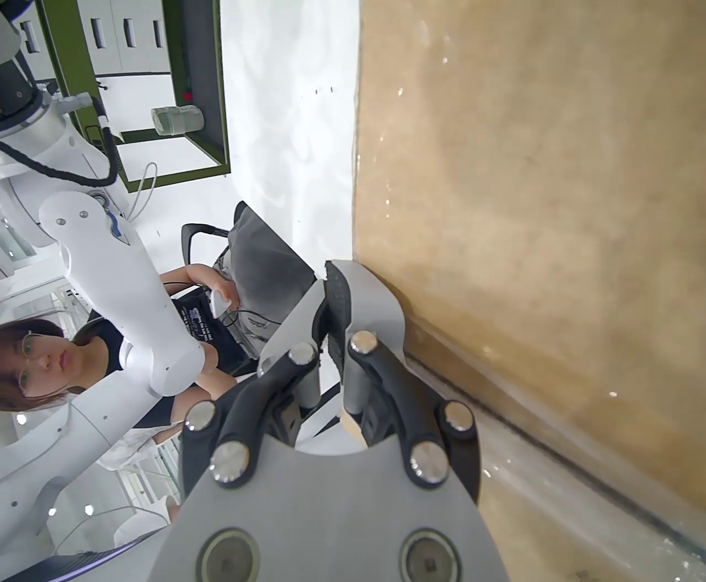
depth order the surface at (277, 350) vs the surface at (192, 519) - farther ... the surface at (277, 350)
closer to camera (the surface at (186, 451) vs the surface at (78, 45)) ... the surface at (186, 451)
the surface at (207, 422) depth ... 66 mm
